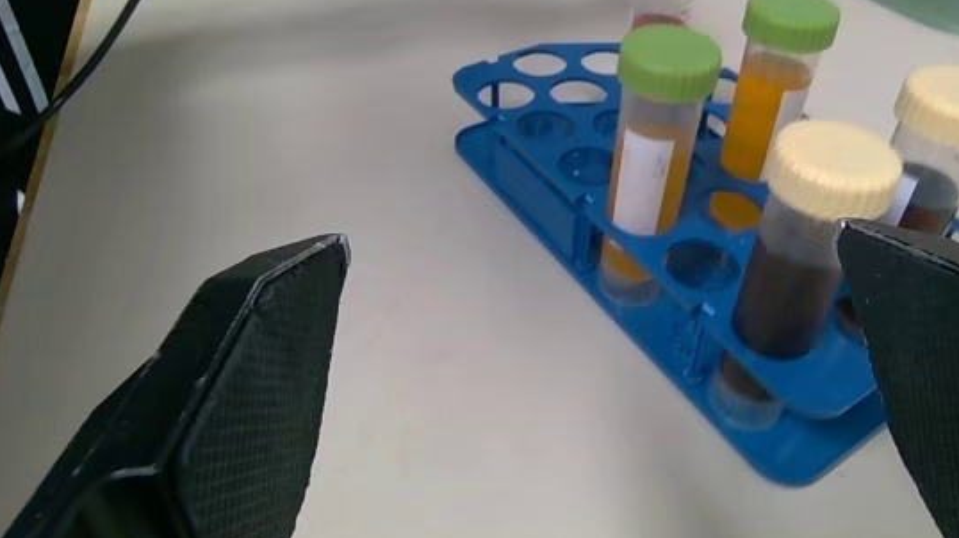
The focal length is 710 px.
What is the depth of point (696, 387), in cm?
26.4
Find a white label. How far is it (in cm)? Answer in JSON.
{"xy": [647, 157], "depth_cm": 25.3}
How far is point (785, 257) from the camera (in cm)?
20.7
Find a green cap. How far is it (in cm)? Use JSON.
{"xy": [667, 63], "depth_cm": 23.2}
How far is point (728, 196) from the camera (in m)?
0.295
